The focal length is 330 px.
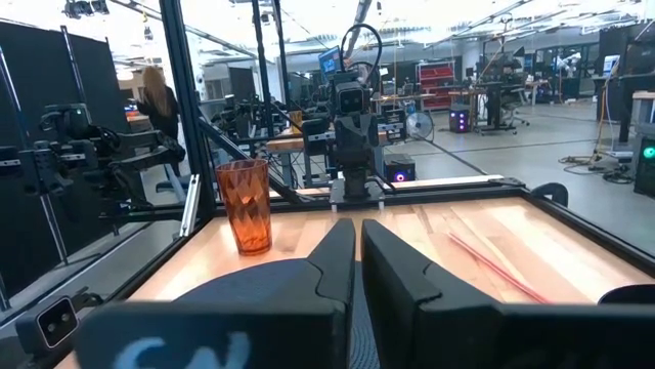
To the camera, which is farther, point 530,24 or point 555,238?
point 530,24

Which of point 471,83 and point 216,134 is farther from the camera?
point 471,83

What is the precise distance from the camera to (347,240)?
0.284 feet

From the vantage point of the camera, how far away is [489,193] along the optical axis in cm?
75.8

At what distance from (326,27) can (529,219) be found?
4.58 meters

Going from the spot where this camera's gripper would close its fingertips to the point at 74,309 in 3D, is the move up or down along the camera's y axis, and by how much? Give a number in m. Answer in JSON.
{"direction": "down", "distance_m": 0.146}

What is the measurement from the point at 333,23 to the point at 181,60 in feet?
14.31

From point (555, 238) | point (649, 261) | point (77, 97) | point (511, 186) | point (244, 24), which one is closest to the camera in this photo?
point (649, 261)

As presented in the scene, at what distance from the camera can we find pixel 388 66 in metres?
4.98

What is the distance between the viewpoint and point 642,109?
2784 mm

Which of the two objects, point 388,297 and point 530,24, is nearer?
point 388,297

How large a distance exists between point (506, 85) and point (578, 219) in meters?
5.14

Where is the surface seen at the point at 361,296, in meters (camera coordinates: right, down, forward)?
(0.046, 0.150, 0.431)

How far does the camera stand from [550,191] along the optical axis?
27.00 inches

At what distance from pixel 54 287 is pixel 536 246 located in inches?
114.23

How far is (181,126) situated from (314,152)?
1.417 feet

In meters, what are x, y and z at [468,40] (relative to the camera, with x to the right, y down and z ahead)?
(2.113, -2.092, 4.891)

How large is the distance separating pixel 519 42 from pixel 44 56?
568.0 cm

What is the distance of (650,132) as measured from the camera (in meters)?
2.58

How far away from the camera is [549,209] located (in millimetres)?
642

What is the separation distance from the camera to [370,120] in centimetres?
57.8

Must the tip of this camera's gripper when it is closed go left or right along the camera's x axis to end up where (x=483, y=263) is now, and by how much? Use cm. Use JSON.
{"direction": "right", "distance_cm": 22.2}

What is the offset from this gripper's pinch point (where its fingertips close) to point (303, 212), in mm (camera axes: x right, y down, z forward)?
(-66, 57, 691)

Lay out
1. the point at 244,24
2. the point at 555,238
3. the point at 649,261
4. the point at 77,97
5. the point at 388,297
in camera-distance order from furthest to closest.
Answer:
1. the point at 244,24
2. the point at 77,97
3. the point at 555,238
4. the point at 649,261
5. the point at 388,297

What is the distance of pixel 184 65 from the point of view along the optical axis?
28.33 inches

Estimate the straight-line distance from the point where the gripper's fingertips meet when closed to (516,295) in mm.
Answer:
392

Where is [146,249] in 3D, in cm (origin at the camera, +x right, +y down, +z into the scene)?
(-150.7, 57.3, 276.5)
